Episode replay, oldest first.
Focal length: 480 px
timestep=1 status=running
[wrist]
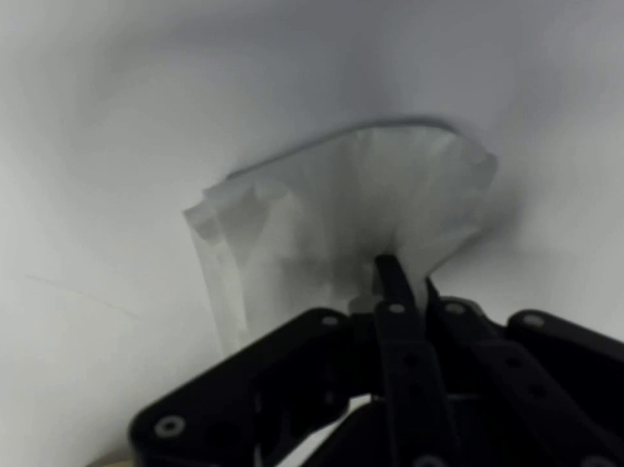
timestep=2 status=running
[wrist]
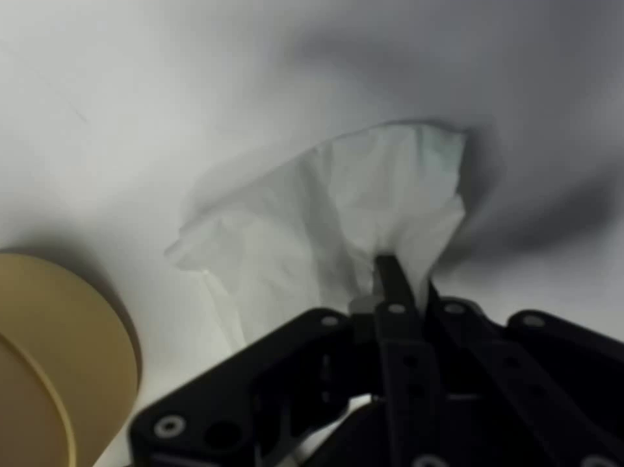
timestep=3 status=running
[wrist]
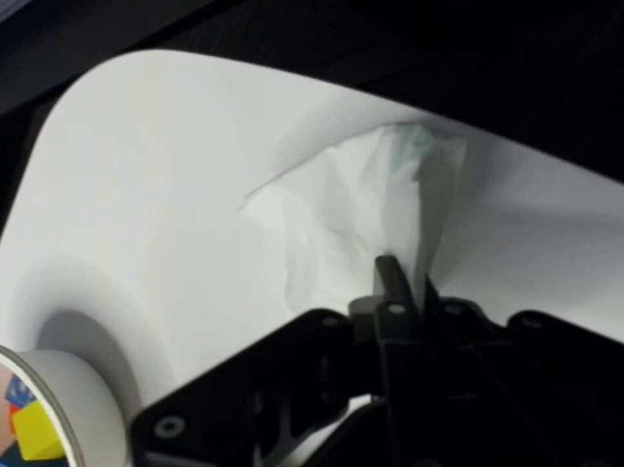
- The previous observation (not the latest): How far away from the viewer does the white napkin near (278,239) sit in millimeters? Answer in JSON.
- {"value_mm": 171}
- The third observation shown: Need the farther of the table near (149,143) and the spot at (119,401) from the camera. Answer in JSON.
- {"value": "spot at (119,401)"}
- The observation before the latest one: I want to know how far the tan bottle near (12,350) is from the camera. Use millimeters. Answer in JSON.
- {"value_mm": 144}
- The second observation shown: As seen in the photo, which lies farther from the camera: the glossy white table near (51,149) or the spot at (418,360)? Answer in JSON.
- {"value": "glossy white table near (51,149)"}
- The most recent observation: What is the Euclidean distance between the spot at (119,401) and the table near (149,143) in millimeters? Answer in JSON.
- {"value_mm": 192}
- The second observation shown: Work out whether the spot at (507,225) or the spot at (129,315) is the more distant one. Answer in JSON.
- {"value": "spot at (129,315)"}
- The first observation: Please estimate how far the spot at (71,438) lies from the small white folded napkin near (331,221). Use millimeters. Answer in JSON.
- {"value_mm": 138}
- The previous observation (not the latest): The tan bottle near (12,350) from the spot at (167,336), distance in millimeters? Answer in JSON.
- {"value_mm": 62}
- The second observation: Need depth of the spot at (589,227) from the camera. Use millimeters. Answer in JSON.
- {"value_mm": 165}
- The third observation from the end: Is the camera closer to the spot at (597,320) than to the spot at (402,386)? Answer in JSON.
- {"value": false}
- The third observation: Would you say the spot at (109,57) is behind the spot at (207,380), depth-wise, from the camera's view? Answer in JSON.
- {"value": true}
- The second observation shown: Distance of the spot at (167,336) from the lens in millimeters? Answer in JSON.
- {"value_mm": 197}
